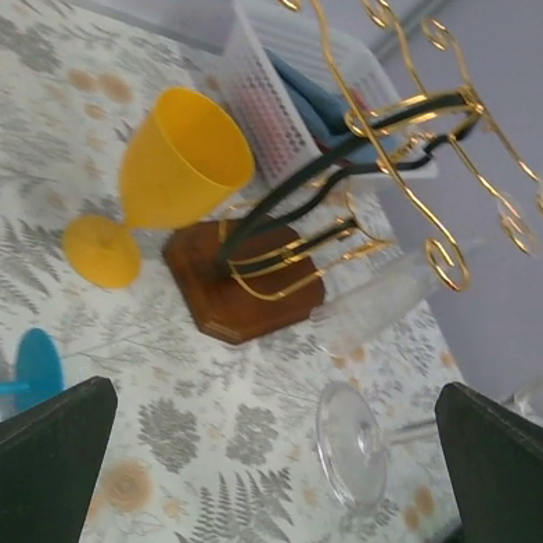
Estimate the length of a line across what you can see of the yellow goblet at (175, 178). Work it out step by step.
Physical size ≈ 18.3 cm
Edge pixels: (100, 285), (224, 110)
Apparent size = sqrt((224 - 100)^2 + (285 - 110)^2) = 214 px
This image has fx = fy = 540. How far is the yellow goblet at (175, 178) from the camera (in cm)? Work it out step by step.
Distance from the camera = focal length * physical size / apparent size = 540 * 18.3 / 214 = 46.2 cm
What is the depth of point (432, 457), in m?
0.698
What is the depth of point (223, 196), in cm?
37.8
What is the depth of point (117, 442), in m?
0.416
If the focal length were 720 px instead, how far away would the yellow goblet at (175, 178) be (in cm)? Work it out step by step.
Distance from the camera = focal length * physical size / apparent size = 720 * 18.3 / 214 = 61.6 cm
